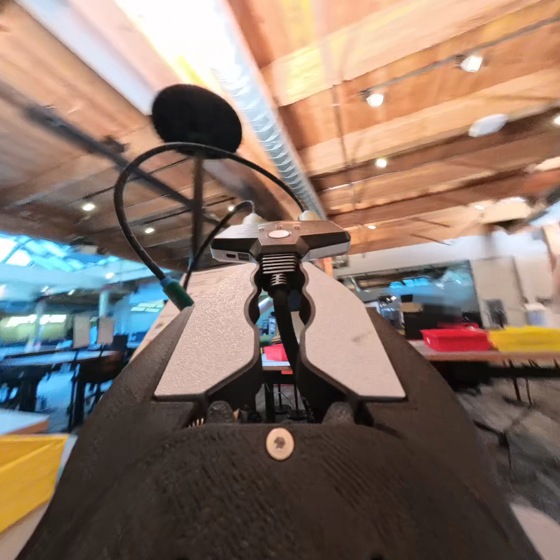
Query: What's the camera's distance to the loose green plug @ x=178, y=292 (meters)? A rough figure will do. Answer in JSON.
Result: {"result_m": 0.21}
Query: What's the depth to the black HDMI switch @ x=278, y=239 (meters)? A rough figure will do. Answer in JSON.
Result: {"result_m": 0.15}
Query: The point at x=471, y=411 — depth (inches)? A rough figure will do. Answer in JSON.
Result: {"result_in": 93}
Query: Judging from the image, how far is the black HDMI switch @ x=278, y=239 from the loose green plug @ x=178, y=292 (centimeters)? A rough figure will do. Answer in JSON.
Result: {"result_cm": 11}
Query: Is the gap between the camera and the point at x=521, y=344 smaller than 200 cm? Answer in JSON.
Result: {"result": true}
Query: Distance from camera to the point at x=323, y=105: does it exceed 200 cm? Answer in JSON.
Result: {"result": true}
